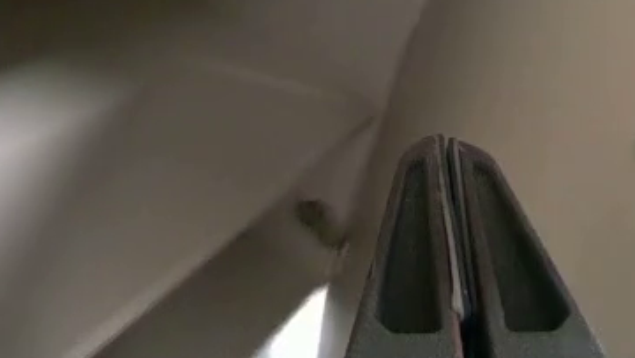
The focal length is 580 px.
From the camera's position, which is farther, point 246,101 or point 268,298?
point 268,298

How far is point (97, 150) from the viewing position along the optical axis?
40.8 centimetres

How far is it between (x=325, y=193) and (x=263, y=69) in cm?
14.5

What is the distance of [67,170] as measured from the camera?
1.282 ft

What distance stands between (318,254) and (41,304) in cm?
36.0

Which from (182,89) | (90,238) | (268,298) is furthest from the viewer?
(268,298)

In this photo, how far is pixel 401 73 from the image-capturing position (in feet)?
1.57

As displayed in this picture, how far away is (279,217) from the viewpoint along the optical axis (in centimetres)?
64.9

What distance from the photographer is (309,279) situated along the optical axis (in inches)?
26.60

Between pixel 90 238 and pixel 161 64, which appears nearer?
pixel 90 238

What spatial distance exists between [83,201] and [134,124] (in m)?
0.08

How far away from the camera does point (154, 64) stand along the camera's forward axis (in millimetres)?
488

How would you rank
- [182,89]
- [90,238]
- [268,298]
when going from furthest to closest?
[268,298] > [182,89] > [90,238]

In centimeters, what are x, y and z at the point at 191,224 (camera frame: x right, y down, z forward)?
(-7.9, 2.9, 38.3)

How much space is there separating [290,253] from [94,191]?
1.049 feet

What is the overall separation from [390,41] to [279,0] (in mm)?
108

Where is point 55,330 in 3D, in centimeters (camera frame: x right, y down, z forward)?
(-13.2, 7.8, 31.5)

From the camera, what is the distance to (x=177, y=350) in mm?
581

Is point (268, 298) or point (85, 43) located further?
point (268, 298)

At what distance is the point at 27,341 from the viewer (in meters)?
0.31

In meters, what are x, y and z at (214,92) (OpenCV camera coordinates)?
(-0.081, -0.070, 0.483)

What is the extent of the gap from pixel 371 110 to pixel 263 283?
246 millimetres

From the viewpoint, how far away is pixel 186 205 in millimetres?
393
